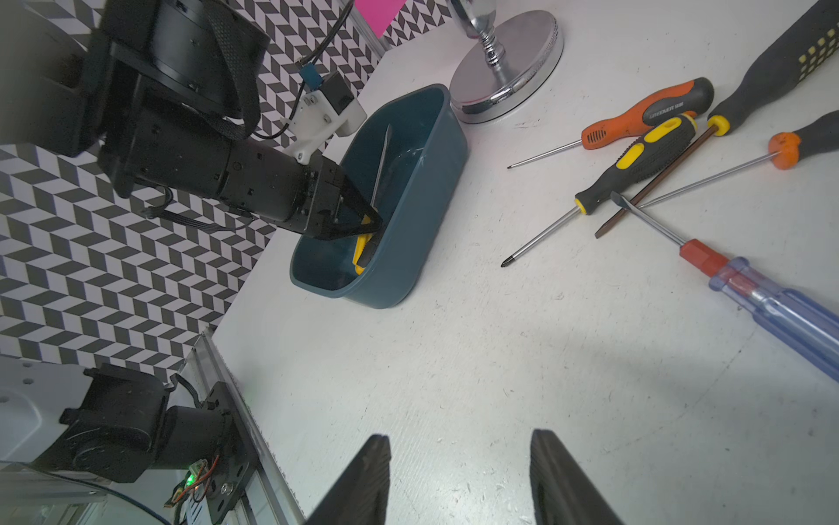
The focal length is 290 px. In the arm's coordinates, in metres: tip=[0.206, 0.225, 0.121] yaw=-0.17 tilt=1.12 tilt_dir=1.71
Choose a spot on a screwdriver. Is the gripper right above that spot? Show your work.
Screwdriver: pixel (782, 312)
Spot straight below the gripper: (540, 456)
Offset right in the picture ≈ 0.124 m
Offset up in the picture ≈ 0.051 m
Picture right, in the arm's axes = (cos(yaw), sin(yaw)) = (cos(-0.17), sin(-0.17)) = (0.986, -0.169)
Picture up, in the arm's axes = (-sin(yaw), cos(yaw)) = (0.169, 0.986)
Move = offset right × picture right + offset up × picture up = 0.124 × (0.986, -0.169) + 0.051 × (0.169, 0.986) = (0.131, 0.029) m
Target = tip + move = (0.206, 0.225) + (0.131, 0.029) = (0.337, 0.254) m
Length of the move = √(0.131² + 0.029²) = 0.134 m
Lined up (within 0.02 m)? 0.134 ≥ 0.02, so no
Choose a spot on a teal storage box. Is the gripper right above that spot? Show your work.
Teal storage box: pixel (426, 155)
Spot straight below the gripper: (540, 456)
Offset right in the picture ≈ -0.049 m
Offset up in the picture ≈ 0.224 m
Picture right, in the arm's axes = (cos(yaw), sin(yaw)) = (cos(-0.17), sin(-0.17)) = (0.986, -0.169)
Picture up, in the arm's axes = (-sin(yaw), cos(yaw)) = (0.169, 0.986)
Move = offset right × picture right + offset up × picture up = -0.049 × (0.986, -0.169) + 0.224 × (0.169, 0.986) = (-0.010, 0.229) m
Target = tip + move = (0.206, 0.225) + (-0.010, 0.229) = (0.196, 0.454) m
Length of the move = √((-0.010)² + 0.229²) = 0.229 m
Lined up (within 0.02 m)? 0.229 ≥ 0.02, so no
